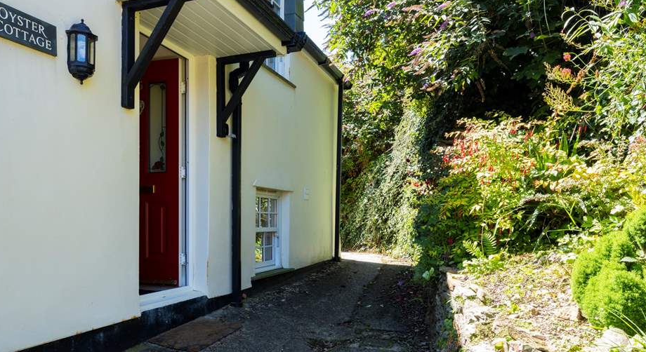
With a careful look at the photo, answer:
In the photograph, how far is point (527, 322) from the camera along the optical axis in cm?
285

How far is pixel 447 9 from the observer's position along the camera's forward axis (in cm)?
561

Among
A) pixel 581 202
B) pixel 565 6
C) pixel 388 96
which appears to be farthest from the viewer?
pixel 388 96

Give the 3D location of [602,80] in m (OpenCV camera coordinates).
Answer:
(2.33, -0.80, 3.97)

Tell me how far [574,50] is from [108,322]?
205 inches

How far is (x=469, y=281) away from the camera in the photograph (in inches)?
151

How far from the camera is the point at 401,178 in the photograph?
10.3 meters

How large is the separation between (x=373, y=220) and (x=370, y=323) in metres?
6.27

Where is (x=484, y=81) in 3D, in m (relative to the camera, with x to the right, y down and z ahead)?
(2.20, -1.30, 6.42)

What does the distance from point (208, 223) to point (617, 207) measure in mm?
3483

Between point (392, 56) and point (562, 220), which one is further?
point (392, 56)

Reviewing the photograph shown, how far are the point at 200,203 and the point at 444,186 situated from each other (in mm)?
2778

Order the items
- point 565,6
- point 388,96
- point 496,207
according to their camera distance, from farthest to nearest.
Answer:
1. point 388,96
2. point 565,6
3. point 496,207

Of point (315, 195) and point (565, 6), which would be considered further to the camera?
point (315, 195)

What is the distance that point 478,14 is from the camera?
5.59 m

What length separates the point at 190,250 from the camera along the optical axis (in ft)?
15.1

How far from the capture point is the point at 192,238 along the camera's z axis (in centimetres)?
463

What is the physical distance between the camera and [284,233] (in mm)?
7000

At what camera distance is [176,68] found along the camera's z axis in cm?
474

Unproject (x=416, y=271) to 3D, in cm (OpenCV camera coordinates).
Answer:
(101, 104, 517)

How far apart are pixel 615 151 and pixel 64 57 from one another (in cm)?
434

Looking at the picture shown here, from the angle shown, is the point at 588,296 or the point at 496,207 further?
the point at 496,207

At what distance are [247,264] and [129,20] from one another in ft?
10.00
